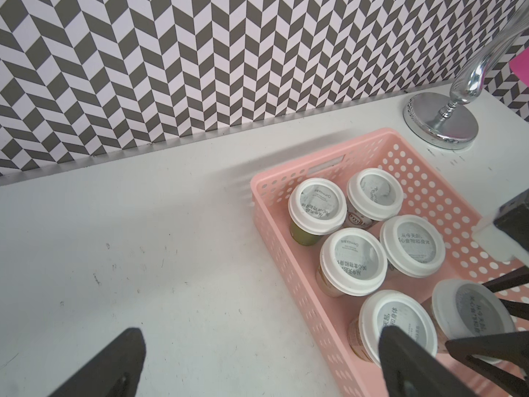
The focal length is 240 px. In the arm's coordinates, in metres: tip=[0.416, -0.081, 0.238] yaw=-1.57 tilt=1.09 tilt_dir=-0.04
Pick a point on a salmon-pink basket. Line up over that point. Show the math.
Salmon-pink basket: pixel (380, 149)
Where the gripper would land: (231, 363)
Error right in the picture ≈ 0.238 m
Error up in the picture ≈ 0.281 m
Picture right, in the arm's axes = (cos(yaw), sin(yaw)) = (cos(-1.57), sin(-1.57)) = (0.001, -1.000)
Picture up, in the arm's axes = (-sin(yaw), cos(yaw)) = (1.000, 0.001)
Move = error right · picture right + error up · picture up = 0.238 · (0.001, -1.000) + 0.281 · (1.000, 0.001) = (0.281, -0.238) m
New position = tip + move = (0.416, -0.081) + (0.281, -0.238) = (0.697, -0.319) m
Length of the move = √(0.281² + (-0.238)²) = 0.368 m
Lined up before moving (within 0.02 m)? 0.368 ≥ 0.02, so no
